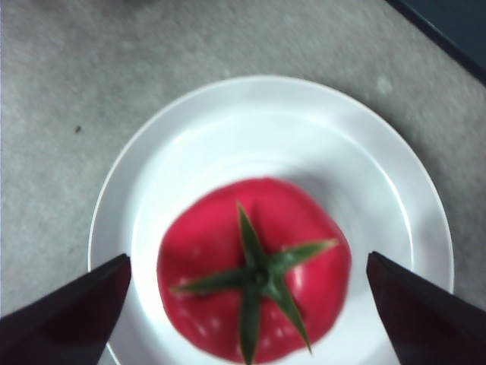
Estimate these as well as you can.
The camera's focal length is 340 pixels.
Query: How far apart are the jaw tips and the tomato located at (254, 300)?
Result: 1.4 centimetres
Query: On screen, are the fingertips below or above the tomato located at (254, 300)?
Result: above
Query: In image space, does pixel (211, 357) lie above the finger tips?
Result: no
